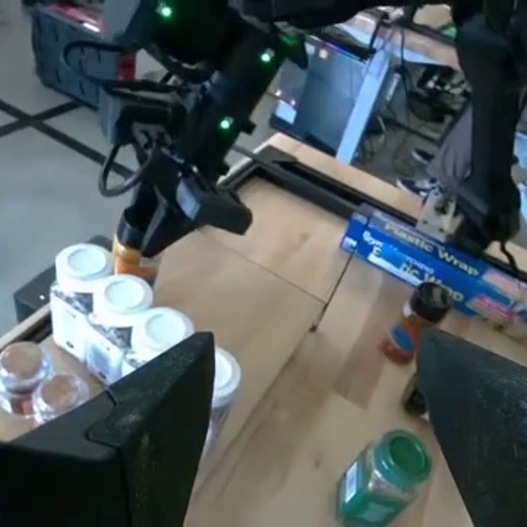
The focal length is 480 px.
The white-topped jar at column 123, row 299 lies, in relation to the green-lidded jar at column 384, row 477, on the left side of it in the image.
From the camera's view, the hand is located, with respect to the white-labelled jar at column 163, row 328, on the right.
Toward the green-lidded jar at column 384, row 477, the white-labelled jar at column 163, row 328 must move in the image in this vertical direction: down.
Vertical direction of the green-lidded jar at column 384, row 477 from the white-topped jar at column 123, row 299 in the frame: down
